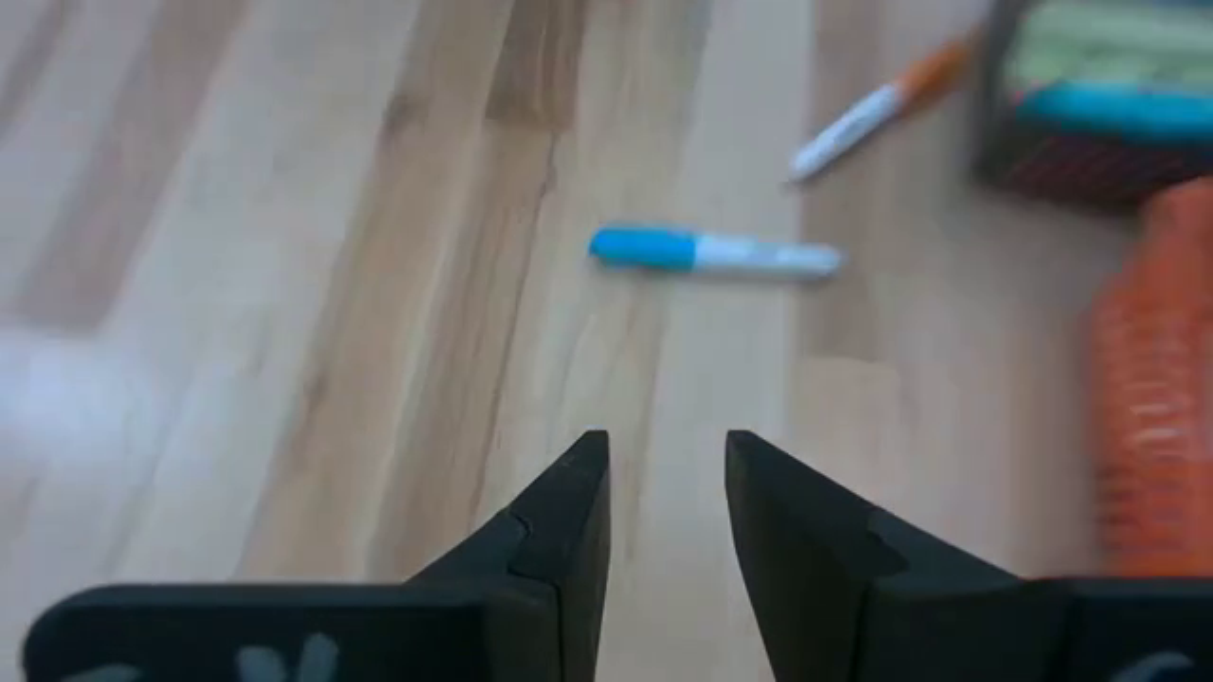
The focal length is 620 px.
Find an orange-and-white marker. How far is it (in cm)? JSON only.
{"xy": [933, 76], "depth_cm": 23.5}
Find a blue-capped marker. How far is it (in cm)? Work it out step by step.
Position in the image: (630, 245)
Edges: (592, 242), (839, 263)
Apparent span = √((839 - 592)² + (263 - 242)²) = 248 px
Actual span ≈ 8.8 cm
Distance from the camera = focal length · actual span / apparent span = 620 · 8.8 / 248 = 22.0 cm
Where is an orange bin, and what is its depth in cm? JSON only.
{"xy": [1151, 341], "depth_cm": 16.8}
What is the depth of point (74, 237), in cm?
25.5
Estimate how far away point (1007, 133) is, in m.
0.194
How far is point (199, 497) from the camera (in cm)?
21.4
